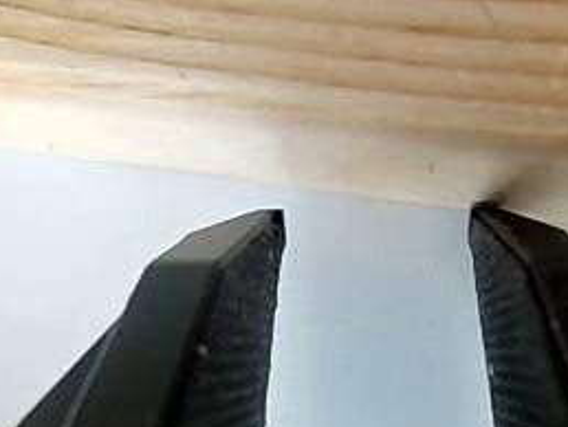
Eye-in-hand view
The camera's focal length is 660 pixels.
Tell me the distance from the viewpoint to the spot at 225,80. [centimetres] ~8.9cm.
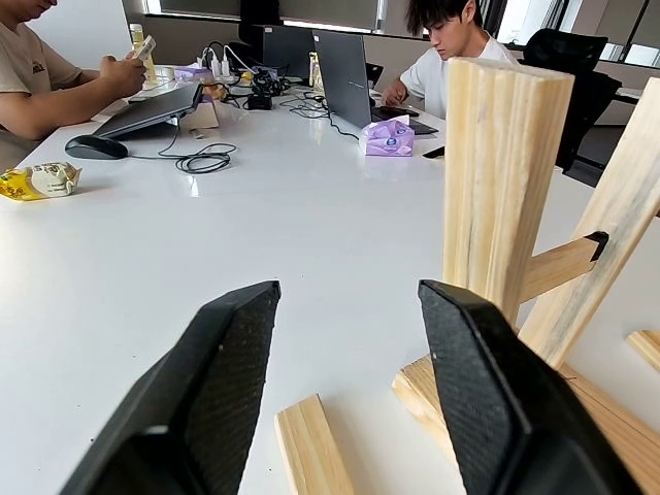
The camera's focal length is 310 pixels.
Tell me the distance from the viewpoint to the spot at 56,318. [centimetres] ~30.4cm.
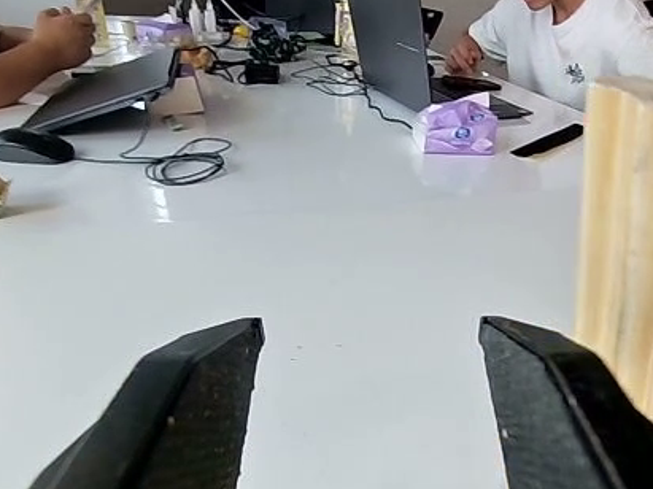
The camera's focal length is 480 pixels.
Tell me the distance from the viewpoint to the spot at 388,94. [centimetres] ~105.0cm.
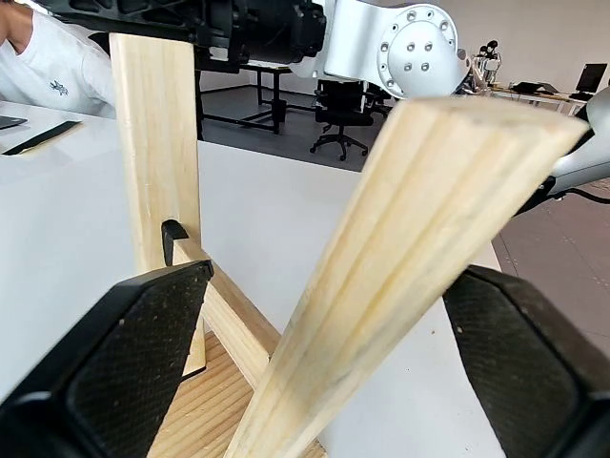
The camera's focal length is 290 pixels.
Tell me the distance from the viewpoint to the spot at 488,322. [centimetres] ~6.9cm.
